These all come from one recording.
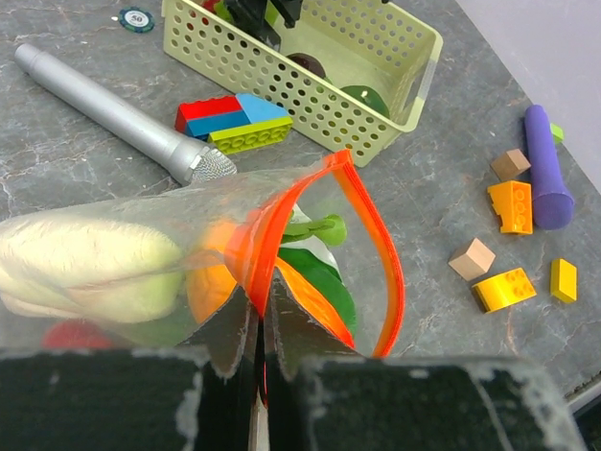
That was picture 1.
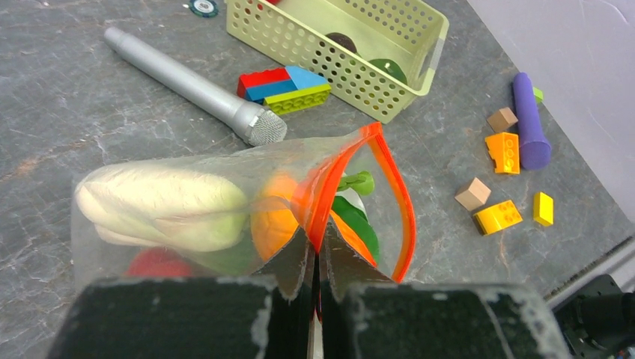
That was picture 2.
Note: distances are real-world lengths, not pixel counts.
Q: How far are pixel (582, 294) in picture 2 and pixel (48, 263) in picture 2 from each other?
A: About 63.0 cm, straight-line.
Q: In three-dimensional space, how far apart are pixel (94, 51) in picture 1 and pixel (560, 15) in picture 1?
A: Approximately 71.3 cm.
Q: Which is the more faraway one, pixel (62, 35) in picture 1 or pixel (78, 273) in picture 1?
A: Pixel (62, 35) in picture 1 is more distant.
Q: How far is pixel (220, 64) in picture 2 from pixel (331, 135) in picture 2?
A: Around 17.4 cm, point to point.
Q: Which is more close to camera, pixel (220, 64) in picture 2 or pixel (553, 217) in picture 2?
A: Pixel (220, 64) in picture 2.
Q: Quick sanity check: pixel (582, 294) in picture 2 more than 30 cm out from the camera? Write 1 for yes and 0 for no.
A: 1
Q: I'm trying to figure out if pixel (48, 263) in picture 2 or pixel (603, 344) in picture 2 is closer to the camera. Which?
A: The closer one is pixel (48, 263) in picture 2.
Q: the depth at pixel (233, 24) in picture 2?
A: Roughly 43.8 cm from the viewpoint.
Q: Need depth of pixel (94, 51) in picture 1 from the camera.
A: Roughly 42.3 cm from the viewpoint.
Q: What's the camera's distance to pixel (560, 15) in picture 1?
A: Estimated at 70.0 cm.
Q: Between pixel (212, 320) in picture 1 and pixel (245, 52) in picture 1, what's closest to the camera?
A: Pixel (212, 320) in picture 1 is nearer the lens.
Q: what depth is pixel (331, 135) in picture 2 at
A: 43.7 cm or so.
